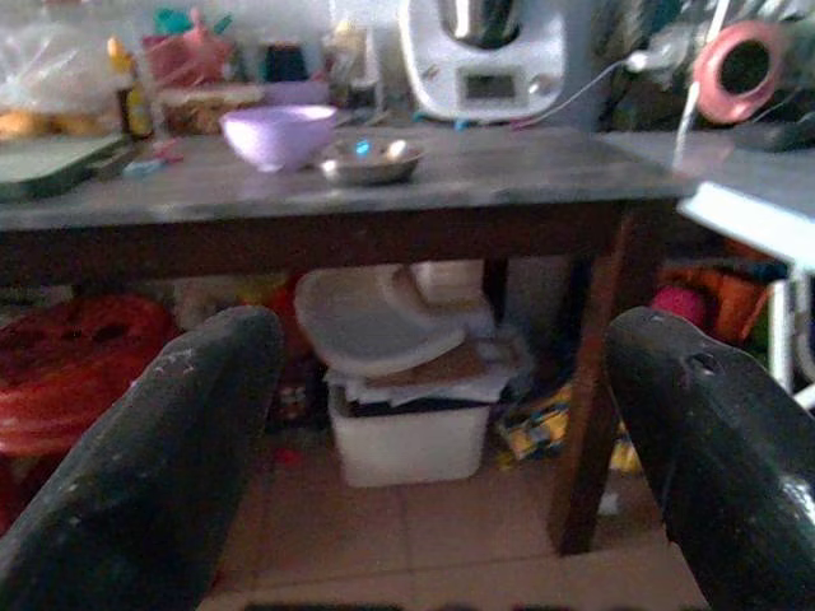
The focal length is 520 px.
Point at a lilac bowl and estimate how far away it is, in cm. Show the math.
Location: (278, 139)
Edges: (226, 138), (331, 138)
Size in the image = 331 - 226 = 105 px
Real size ≈ 12.8 cm
Depth = focal length · real size / size in the image = 520 · 12.8 / 105 = 63.4 cm
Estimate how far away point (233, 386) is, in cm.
7.7
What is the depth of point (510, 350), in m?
1.10
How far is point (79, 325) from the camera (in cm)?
83.3
